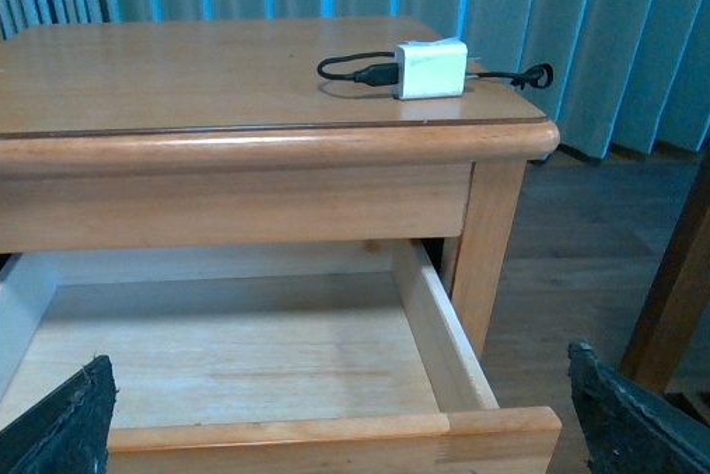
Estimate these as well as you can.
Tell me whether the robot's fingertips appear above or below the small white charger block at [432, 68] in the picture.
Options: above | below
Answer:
below
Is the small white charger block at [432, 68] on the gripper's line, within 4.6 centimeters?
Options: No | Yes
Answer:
No
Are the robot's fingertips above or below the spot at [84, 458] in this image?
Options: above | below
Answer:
above
